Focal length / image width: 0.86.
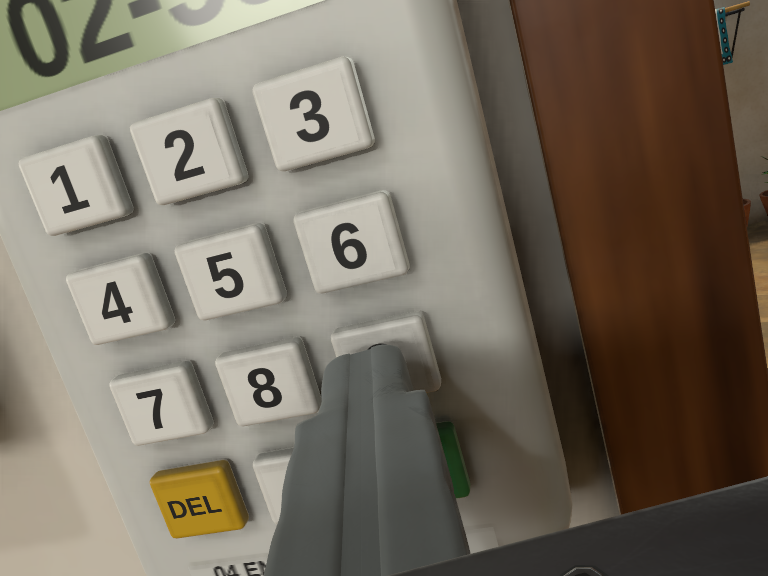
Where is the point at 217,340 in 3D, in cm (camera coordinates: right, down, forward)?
(-5.2, 1.6, 20.7)

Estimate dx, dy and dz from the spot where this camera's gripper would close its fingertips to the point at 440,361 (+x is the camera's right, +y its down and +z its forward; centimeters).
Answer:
(2.0, -0.6, 1.3)

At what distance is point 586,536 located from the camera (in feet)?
0.227

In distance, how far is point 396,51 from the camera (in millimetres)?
173

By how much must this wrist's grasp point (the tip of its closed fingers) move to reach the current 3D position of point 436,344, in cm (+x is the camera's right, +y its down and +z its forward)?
(1.9, -1.2, 1.2)

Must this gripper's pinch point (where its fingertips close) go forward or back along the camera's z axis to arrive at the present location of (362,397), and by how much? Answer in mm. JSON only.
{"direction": "back", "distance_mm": 34}

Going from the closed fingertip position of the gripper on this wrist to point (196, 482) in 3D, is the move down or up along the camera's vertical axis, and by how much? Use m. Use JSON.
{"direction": "down", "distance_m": 0.035}

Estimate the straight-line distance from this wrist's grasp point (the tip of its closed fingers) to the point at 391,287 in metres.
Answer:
0.030

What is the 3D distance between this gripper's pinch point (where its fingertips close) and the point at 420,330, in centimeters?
2.1

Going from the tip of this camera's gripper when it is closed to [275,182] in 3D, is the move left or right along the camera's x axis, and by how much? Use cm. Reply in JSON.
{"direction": "left", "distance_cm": 2.8}

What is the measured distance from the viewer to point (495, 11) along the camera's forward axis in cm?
21.2

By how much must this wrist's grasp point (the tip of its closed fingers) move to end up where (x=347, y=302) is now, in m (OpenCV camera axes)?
(-0.008, -0.024, 0.012)

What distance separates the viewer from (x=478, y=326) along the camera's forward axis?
191 millimetres

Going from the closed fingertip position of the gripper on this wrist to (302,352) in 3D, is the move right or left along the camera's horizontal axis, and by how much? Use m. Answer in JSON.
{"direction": "left", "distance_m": 0.021}

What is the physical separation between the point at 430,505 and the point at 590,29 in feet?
0.504

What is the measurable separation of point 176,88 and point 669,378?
18.0 cm

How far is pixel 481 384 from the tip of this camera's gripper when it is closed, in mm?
35

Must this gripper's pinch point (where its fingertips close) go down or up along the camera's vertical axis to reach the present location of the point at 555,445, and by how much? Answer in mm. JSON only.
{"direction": "down", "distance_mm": 21}

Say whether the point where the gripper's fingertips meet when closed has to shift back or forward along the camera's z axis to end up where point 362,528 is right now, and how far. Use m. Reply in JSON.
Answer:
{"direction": "back", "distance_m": 0.083}
